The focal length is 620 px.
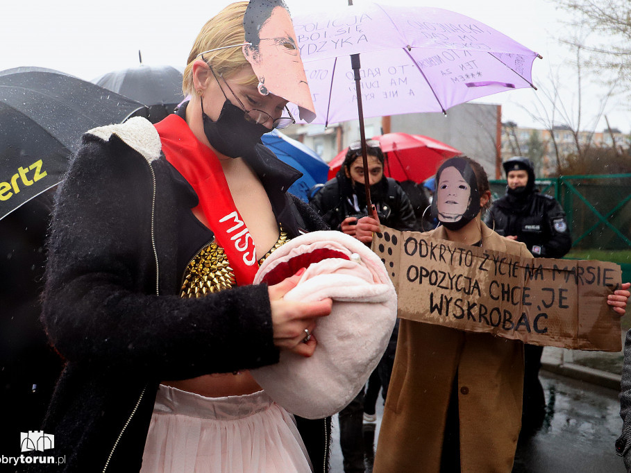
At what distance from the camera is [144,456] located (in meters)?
1.48

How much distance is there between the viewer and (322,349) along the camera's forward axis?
1.34m

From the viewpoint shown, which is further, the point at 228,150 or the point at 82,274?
the point at 228,150

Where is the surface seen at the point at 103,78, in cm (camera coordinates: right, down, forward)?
(-202, -151, 589)

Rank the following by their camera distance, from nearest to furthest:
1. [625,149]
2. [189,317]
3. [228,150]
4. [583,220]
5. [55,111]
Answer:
[189,317], [228,150], [55,111], [583,220], [625,149]

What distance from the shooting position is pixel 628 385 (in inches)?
83.9

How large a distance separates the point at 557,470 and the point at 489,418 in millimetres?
1741

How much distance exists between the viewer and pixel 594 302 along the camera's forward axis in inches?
120

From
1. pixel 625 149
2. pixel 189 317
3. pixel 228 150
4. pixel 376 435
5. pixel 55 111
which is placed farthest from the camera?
pixel 625 149

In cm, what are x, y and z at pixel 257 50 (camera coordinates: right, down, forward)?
(-14, -46, 154)

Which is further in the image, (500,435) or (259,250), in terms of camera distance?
(500,435)

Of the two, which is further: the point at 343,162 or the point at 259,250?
the point at 343,162

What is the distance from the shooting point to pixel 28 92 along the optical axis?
113 inches

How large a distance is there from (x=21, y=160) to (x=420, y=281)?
6.21ft

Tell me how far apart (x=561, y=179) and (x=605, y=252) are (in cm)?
171

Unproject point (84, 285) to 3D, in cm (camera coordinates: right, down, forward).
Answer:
(-46, 10, 124)

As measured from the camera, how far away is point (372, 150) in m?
5.48

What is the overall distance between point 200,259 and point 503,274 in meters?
2.13

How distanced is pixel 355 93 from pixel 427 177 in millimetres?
6807

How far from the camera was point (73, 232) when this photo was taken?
4.24 ft

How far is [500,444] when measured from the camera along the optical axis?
3.32 meters

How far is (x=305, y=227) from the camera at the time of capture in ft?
6.45

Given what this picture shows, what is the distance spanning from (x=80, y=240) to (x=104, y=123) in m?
1.70
